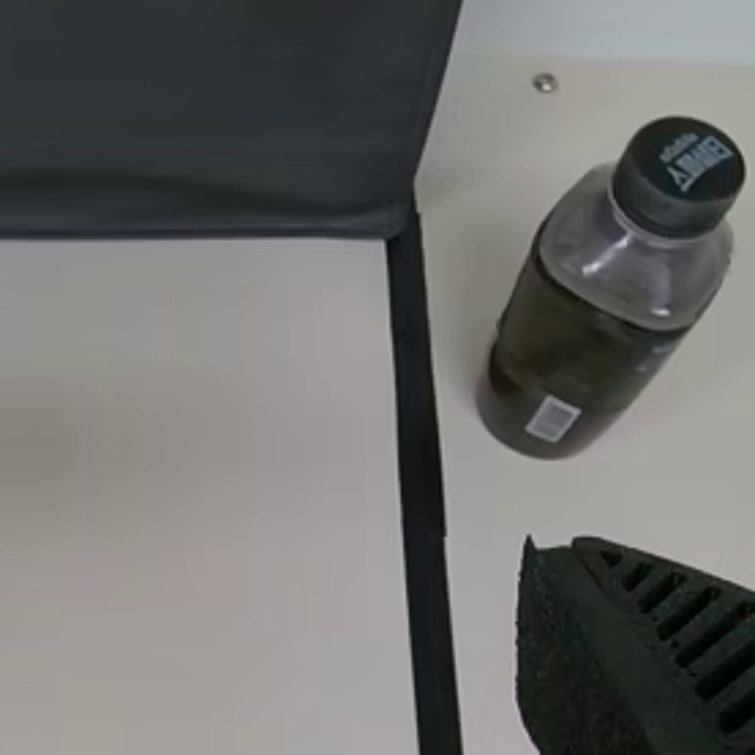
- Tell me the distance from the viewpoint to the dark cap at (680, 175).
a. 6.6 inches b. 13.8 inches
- b. 13.8 inches
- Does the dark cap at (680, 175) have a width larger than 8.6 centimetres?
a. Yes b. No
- b. No
